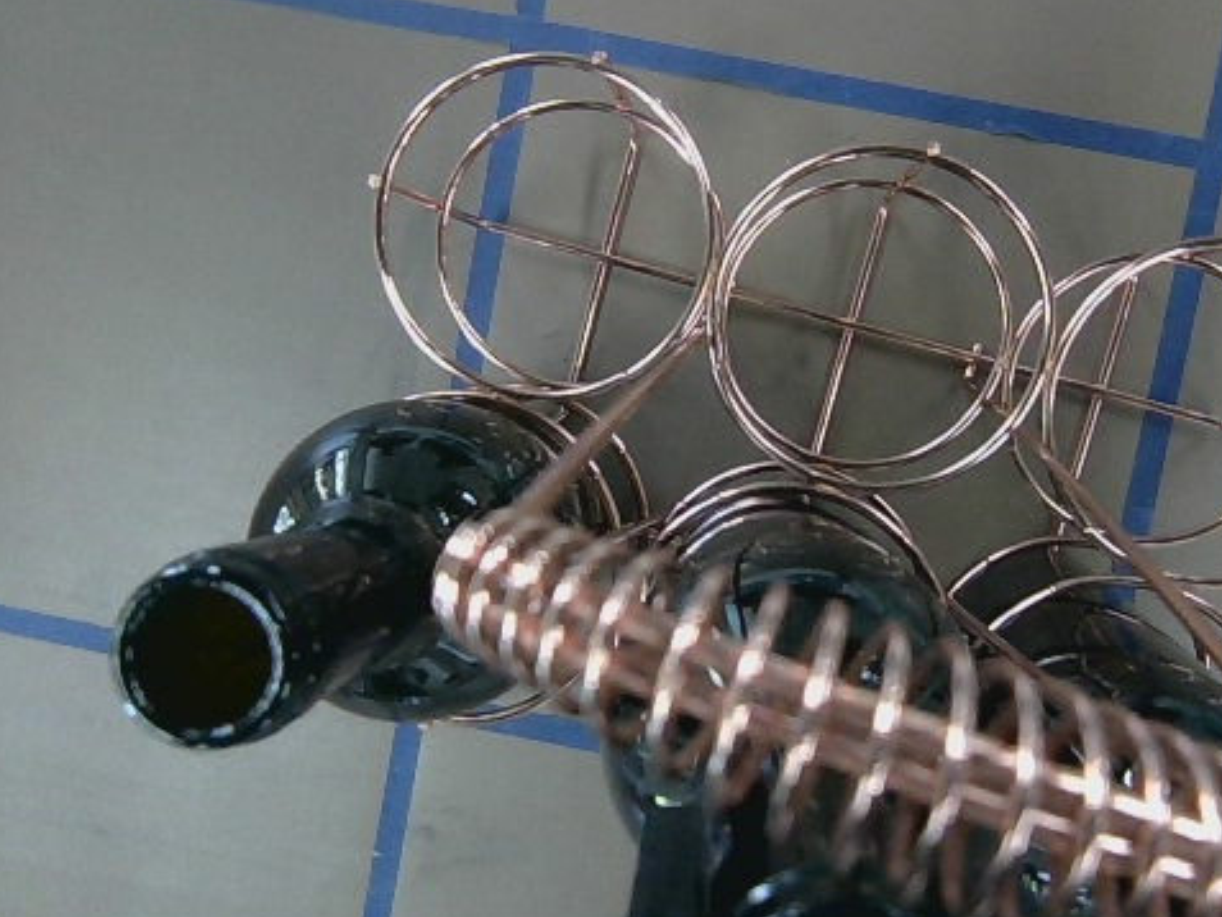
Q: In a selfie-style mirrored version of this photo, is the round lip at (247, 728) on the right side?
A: yes
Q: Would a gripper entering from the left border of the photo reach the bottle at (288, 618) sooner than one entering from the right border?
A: yes
